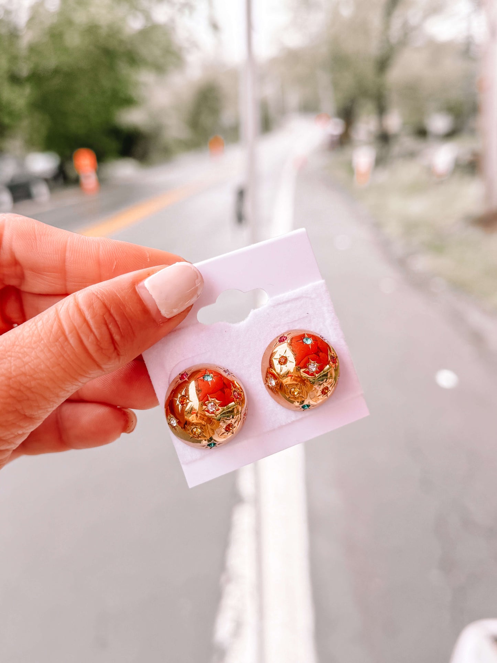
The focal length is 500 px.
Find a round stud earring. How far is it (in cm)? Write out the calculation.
Pixel: (205, 406)
Endpoints: (200, 447), (211, 364)
Apparent size = √((211 − 200)² + (447 − 364)²) = 84 px
Actual size ≈ 1.9 cm
Depth = focal length × actual size ÷ apparent size = 500 × 1.9 ÷ 84 = 11.3 cm
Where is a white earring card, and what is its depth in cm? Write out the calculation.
Pixel: (248, 348)
Endpoints: (233, 469), (284, 235)
Apparent size = √((284 − 233)² + (469 − 235)²) = 239 px
Actual size ≈ 5.8 cm
Depth = focal length × actual size ÷ apparent size = 500 × 5.8 ÷ 239 = 12.1 cm
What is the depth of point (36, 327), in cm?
11.4
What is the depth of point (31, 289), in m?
0.146
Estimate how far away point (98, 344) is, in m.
0.116
